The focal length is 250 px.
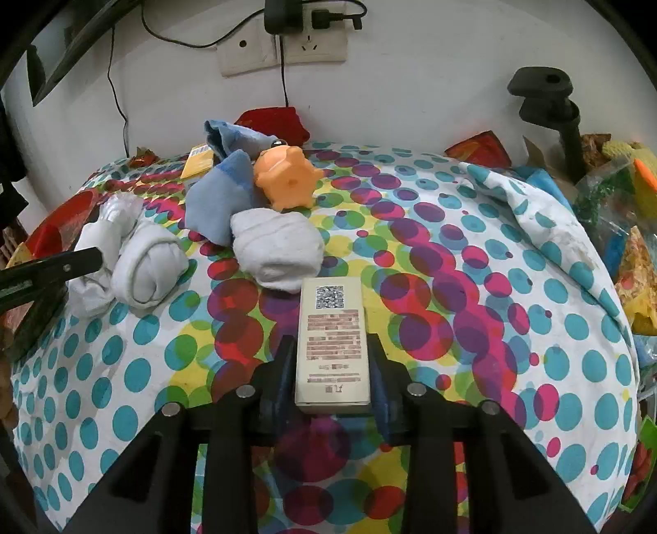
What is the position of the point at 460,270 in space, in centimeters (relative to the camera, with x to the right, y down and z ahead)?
(9.2, -0.5, 15.7)

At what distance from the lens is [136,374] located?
0.391ft

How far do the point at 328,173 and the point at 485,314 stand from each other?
19.9 cm

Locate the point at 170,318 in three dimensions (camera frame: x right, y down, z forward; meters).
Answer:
(-0.106, 0.027, 0.146)

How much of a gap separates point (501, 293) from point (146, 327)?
0.245 metres

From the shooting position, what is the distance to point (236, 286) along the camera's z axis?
0.523 feet

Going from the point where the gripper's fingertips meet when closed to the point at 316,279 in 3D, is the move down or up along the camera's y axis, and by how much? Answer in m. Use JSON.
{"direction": "up", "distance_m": 0.036}

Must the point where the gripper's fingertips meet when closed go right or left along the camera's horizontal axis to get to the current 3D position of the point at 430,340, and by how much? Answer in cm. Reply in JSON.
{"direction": "right", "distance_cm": 5.5}

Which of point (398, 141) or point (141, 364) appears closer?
point (141, 364)

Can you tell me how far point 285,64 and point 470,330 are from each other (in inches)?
13.28

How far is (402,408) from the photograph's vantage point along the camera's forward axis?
0.072 metres

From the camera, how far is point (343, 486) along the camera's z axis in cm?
8.4

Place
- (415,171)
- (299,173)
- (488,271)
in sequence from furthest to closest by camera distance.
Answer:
(415,171)
(299,173)
(488,271)

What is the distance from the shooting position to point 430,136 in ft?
0.878

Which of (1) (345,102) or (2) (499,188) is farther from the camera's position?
(1) (345,102)

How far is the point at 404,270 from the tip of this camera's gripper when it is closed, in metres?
0.072

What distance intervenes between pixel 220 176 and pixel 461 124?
0.929 ft

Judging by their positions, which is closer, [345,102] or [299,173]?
[299,173]

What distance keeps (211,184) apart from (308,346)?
5.24 inches

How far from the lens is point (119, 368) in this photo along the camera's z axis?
12.1 centimetres

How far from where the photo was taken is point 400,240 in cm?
17.8

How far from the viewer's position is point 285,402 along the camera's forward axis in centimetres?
8.4

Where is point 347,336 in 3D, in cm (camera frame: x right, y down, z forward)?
(0.8, 2.4, 10.3)

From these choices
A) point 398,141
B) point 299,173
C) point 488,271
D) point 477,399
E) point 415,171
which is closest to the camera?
point 477,399

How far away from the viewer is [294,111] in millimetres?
267

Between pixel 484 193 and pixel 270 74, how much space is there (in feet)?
0.957

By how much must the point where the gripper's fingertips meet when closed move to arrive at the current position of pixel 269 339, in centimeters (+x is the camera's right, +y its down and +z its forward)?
(-3.3, -0.3, 0.6)
